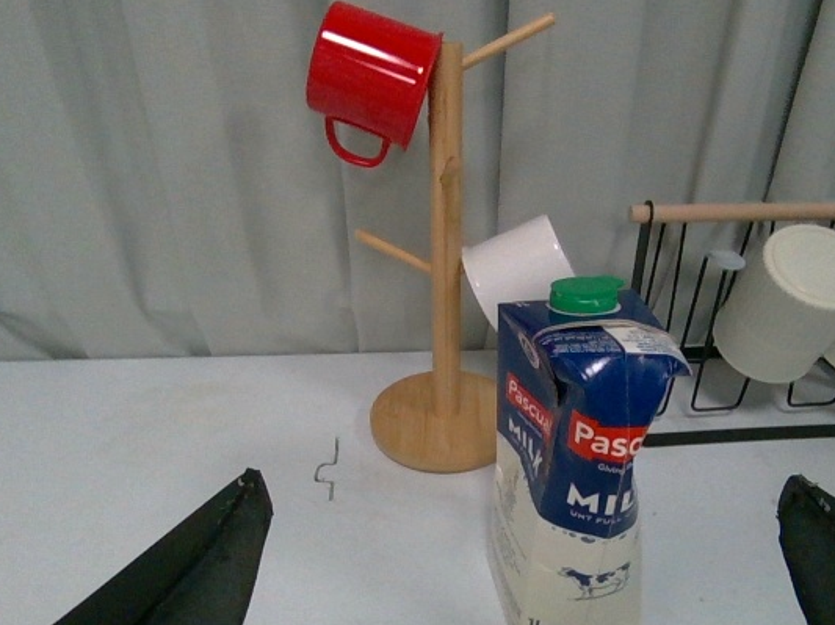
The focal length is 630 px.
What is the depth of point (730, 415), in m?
0.525
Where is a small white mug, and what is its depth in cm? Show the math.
Position in the image: (514, 267)
Edges: (473, 291), (561, 250)
Span in pixels = sqrt((561 - 473)**2 + (291 - 250)**2) = 97 px
True span ~ 6.5 cm
Distance = focal length * true span / span in pixels = 630 * 6.5 / 97 = 42.2 cm
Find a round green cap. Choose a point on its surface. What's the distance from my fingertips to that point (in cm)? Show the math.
Where the fingertips would meet: pixel (509, 480), depth ~ 10.2 cm
Round green cap: pixel (581, 295), depth ~ 27.0 cm
Forward = object depth - fingertip depth = 27.0 - 10.2 = 16.8 cm
Right of the fingertips ~ 4.6 cm
Down from the fingertips ~ -4.4 cm
Straight-line distance = sqrt(forward**2 + right**2 + down**2) = sqrt(16.8**2 + 4.6**2 + (-4.4)**2) = 18.0 cm
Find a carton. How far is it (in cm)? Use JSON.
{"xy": [581, 381], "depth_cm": 23.8}
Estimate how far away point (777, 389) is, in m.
0.536
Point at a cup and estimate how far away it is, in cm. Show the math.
Position in the image: (372, 60)
Edges: (309, 69), (421, 106)
Span in pixels = sqrt((421 - 309)**2 + (106 - 69)**2) = 118 px
True span ~ 6.7 cm
Distance = focal length * true span / span in pixels = 630 * 6.7 / 118 = 35.8 cm
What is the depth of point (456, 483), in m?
0.462
